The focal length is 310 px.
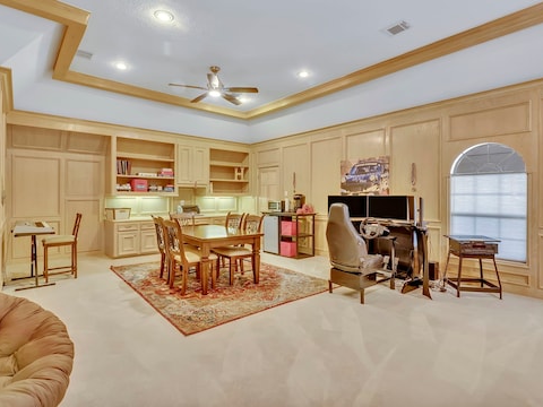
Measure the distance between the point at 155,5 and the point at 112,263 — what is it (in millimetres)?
4287

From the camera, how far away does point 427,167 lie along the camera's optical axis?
4.87 metres

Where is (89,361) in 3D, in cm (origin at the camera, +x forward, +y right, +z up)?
(238, -139, -120)

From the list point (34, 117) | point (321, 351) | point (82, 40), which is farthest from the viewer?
point (34, 117)

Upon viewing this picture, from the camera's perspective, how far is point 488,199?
14.2ft

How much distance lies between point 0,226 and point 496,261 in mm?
6195

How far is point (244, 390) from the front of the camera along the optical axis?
2046 millimetres

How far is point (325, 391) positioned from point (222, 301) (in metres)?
1.85

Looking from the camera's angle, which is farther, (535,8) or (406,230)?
(406,230)

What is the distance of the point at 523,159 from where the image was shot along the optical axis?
399 centimetres

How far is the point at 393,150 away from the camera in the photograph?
529cm

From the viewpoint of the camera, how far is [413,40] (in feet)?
11.9

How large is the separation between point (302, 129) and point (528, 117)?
3741 millimetres

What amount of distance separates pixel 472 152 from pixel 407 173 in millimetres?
934

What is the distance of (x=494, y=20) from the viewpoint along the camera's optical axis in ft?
10.4

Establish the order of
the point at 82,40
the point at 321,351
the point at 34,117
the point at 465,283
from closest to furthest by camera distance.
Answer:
the point at 321,351 < the point at 82,40 < the point at 465,283 < the point at 34,117

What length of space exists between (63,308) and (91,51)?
10.2ft

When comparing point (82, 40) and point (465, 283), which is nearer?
point (82, 40)

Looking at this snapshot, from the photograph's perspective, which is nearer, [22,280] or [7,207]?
[22,280]

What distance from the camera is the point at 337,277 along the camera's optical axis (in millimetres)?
3913

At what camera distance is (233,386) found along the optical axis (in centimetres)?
209

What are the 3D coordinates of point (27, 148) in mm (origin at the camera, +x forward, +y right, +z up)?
(5642, -4422, 995)

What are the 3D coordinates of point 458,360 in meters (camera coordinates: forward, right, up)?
(2.42, 1.44, -1.20)
